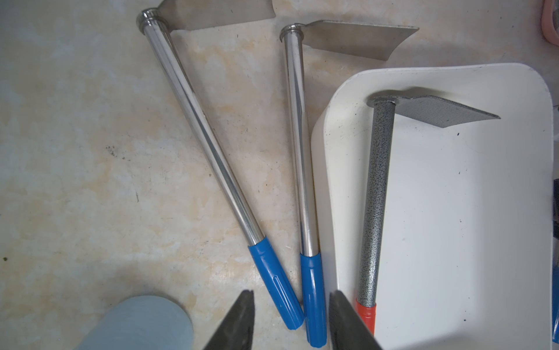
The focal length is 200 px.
With pixel rows counted downward from the top edge, which has the larger row number, the speckled rough-coated shaft or the blade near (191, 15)?
a. the blade
b. the speckled rough-coated shaft
Answer: b
Would a robot be mistaken if it reported that the blade appears left of the speckled rough-coated shaft in the camera image?
a. yes
b. no
Answer: b
Should a hand pushing the blade toward the gripper rest on its right side, camera's view?
a. yes
b. no
Answer: b
In photo terms, if a rope tied to the speckled rough-coated shaft is pulled rightwards, does the speckled rough-coated shaft move toward the centre or away from the centre?
a. away from the centre
b. toward the centre
Answer: a
